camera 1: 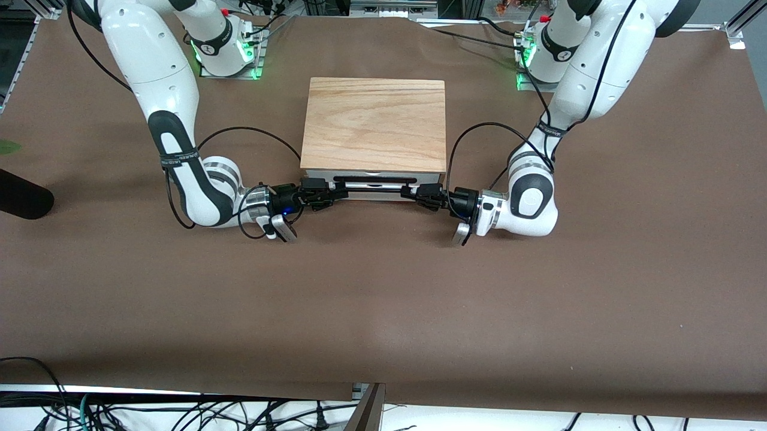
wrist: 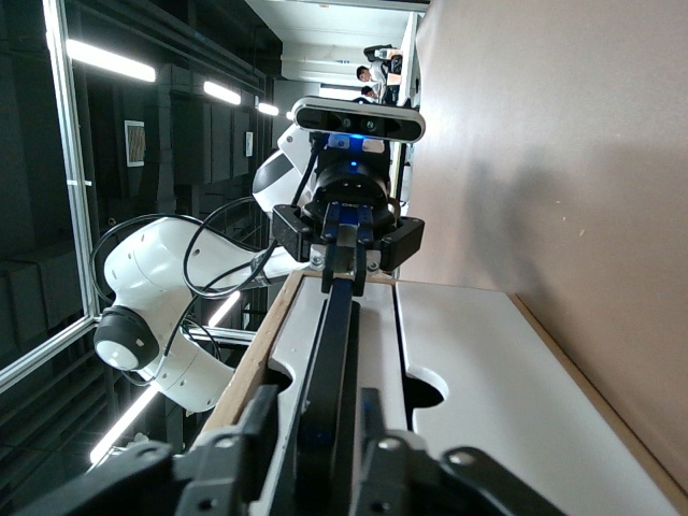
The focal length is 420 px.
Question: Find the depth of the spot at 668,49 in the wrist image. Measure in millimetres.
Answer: 206 millimetres.

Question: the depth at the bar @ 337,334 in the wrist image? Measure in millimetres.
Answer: 203 millimetres.

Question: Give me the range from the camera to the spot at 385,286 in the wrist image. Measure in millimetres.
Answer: 359 millimetres.

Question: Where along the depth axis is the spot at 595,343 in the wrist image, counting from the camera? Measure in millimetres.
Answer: 245 millimetres.

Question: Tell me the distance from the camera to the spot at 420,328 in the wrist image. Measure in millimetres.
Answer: 283 millimetres.

